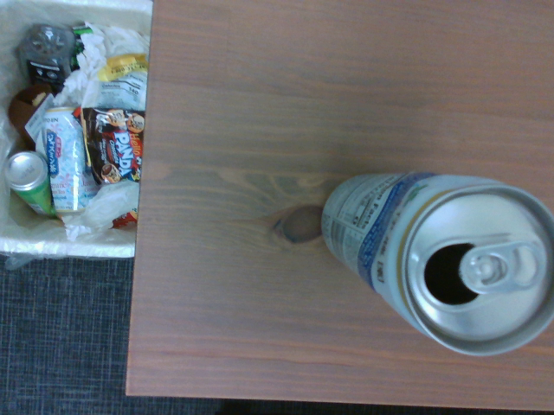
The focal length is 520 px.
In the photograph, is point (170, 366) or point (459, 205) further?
point (170, 366)

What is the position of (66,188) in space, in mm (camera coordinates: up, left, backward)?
(19, 282, -704)

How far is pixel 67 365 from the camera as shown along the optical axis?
3.438ft

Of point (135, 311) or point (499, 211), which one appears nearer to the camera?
point (499, 211)

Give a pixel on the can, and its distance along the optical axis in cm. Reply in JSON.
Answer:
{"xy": [449, 263], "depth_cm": 17.3}

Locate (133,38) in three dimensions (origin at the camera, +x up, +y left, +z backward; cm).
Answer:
(21.7, 19.0, -69.7)

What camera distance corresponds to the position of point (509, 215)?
16.9cm

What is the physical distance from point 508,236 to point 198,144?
178 millimetres

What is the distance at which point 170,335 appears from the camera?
299mm

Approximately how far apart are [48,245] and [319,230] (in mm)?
454

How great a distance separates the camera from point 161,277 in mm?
296

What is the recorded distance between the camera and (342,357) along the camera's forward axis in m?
0.310

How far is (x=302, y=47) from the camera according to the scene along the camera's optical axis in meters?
0.298

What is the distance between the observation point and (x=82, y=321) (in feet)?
3.413

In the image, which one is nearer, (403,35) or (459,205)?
(459,205)

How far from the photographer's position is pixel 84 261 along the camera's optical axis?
1031 mm

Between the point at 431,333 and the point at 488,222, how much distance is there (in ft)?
0.132

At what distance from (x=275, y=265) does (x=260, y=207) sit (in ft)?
0.115
